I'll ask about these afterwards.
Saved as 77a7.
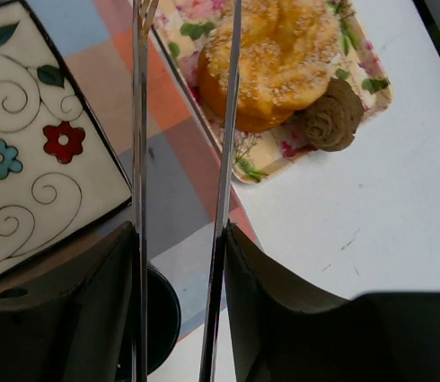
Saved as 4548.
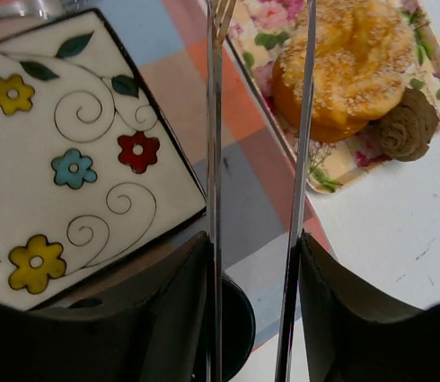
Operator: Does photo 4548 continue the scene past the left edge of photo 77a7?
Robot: Yes.
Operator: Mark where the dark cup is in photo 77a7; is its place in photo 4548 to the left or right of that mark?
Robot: Right.
